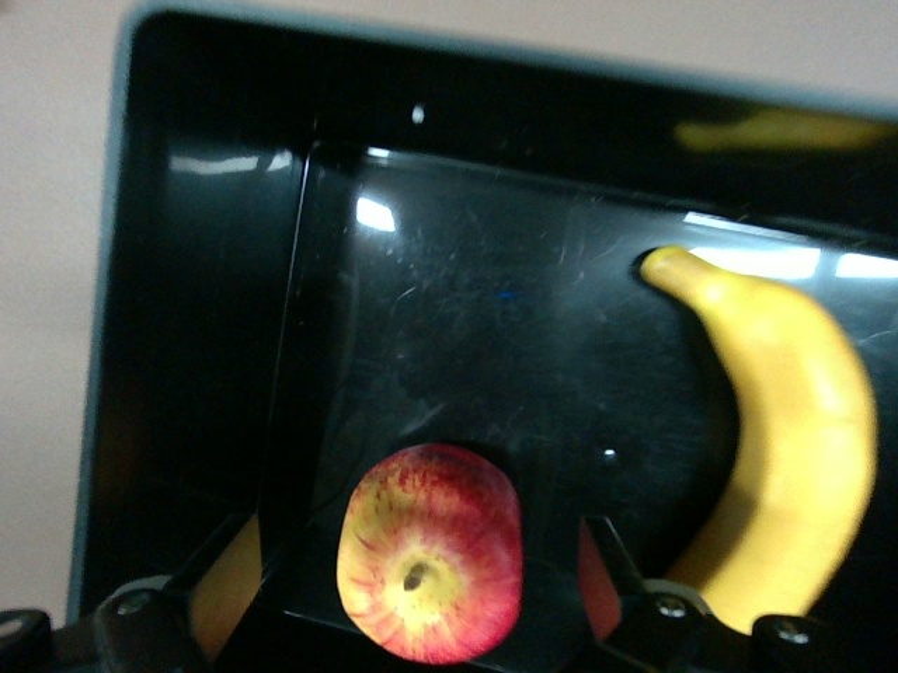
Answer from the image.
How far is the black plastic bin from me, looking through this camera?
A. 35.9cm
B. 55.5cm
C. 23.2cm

C

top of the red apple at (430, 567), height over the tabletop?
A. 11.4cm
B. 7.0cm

B

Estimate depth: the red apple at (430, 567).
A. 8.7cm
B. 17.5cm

B

